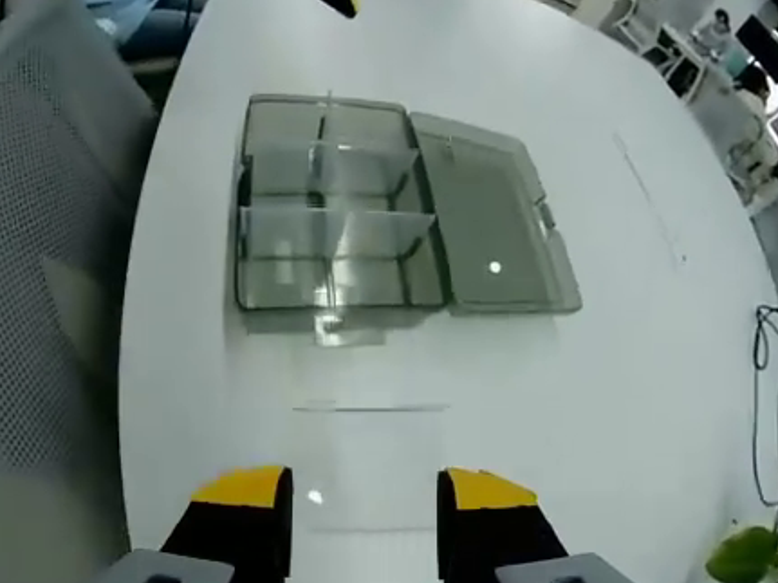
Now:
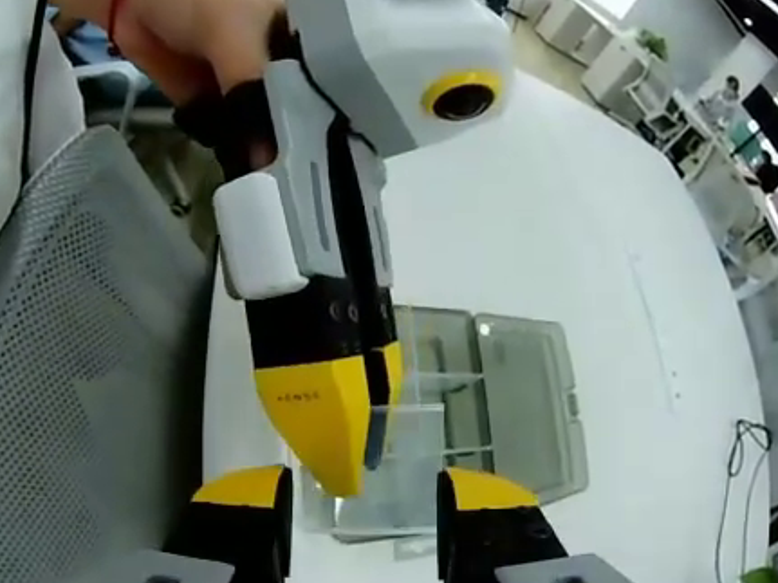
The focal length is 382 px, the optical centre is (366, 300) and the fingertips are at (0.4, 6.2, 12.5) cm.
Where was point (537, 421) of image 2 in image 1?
[505, 239]
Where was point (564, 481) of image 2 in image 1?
[549, 299]
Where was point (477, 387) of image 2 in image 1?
[418, 175]
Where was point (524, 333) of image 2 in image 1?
[478, 144]
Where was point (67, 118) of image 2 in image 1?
out of view
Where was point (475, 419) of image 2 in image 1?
[419, 205]
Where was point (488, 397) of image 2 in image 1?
[432, 188]
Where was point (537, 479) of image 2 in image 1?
[512, 295]
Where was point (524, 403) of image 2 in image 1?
[487, 219]
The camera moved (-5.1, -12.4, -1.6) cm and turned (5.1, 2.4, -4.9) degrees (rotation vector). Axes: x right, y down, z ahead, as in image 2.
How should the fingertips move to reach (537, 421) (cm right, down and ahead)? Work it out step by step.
Same point in image 1: (505, 239)
Lens distortion: too large to triangulate
Estimated depth ≈ 29.2 cm
Right of the camera ≈ 14.6 cm
Down from the camera ≈ 10.3 cm
Offset = (right, down, depth) - fingertips = (14.6, 10.3, 29.2) - (0.4, 6.2, 12.5) = (14.2, 4.1, 16.7) cm
Would the fingertips close on that exact spot? no
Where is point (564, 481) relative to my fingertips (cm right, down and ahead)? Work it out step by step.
Same point in image 1: (549, 299)
Lens distortion: too large to triangulate
Estimated depth ≈ 27.2 cm
Right of the camera ≈ 17.1 cm
Down from the camera ≈ 15.6 cm
Offset = (right, down, depth) - fingertips = (17.1, 15.6, 27.2) - (0.4, 6.2, 12.5) = (16.7, 9.4, 14.7) cm
Would the fingertips close on that exact spot? no
